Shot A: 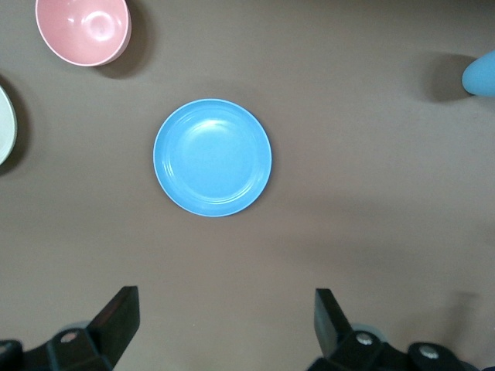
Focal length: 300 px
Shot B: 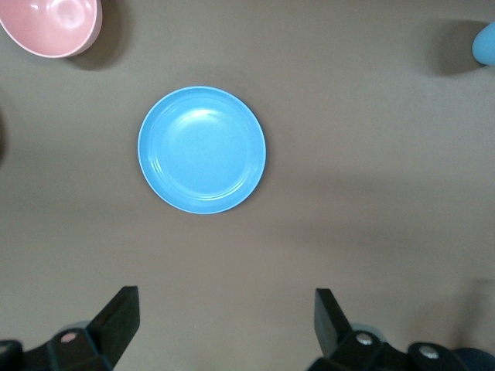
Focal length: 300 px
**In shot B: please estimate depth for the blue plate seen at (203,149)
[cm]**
48.2 cm.

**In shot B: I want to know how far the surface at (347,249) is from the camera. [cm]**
52.5 cm.

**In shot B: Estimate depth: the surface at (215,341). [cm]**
57.8 cm.

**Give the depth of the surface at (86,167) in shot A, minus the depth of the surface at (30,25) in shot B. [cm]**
11.5 cm.

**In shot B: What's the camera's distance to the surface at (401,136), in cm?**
47.6 cm.

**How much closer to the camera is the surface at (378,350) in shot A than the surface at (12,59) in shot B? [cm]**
35.8 cm.

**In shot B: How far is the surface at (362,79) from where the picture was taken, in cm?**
45.5 cm.

